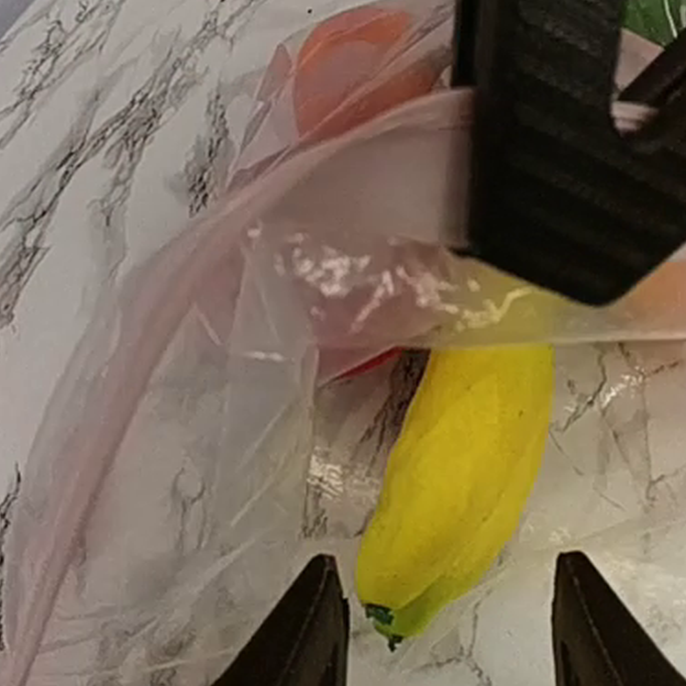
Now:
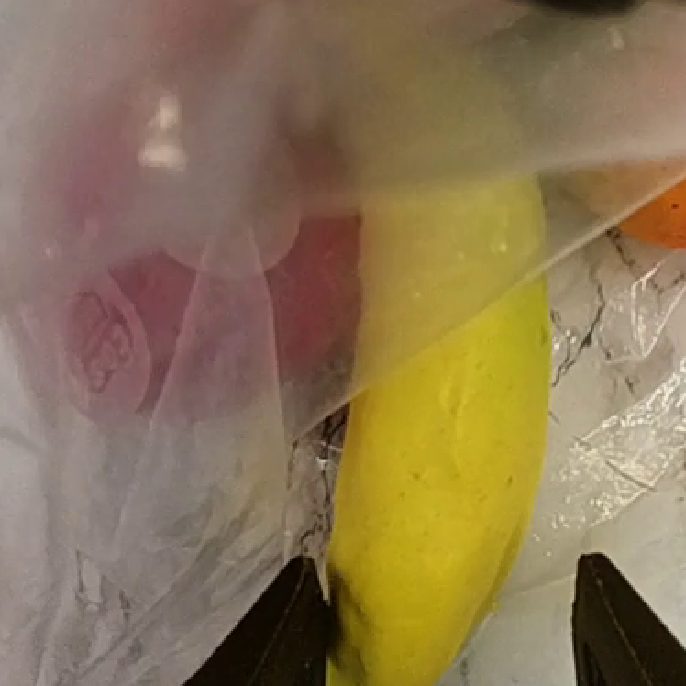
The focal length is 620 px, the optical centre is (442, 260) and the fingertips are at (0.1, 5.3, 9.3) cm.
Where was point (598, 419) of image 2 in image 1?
[591, 456]
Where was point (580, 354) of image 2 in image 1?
[584, 412]
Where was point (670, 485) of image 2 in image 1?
[638, 508]
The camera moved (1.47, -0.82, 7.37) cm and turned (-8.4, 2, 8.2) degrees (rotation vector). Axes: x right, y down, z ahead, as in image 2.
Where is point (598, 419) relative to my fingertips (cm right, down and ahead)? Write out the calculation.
Match in image 1: (591, 456)
Lens distortion: too large to triangulate
Depth by eye ≈ 14.6 cm
Right of the camera ≈ 3.8 cm
Down from the camera ≈ 3.9 cm
Offset = (right, down, depth) − fingertips = (3.8, 3.9, 14.6) − (0.1, 5.3, 9.3) = (3.7, -1.4, 5.3) cm
Would the fingertips close on that exact spot? no
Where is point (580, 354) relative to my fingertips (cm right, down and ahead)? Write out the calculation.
Match in image 1: (584, 412)
Lens distortion: too large to triangulate
Depth by eye ≈ 15.2 cm
Right of the camera ≈ 3.5 cm
Down from the camera ≈ 2.4 cm
Offset = (right, down, depth) − fingertips = (3.5, 2.4, 15.2) − (0.1, 5.3, 9.3) = (3.4, -2.9, 5.9) cm
Would the fingertips close on that exact spot? no
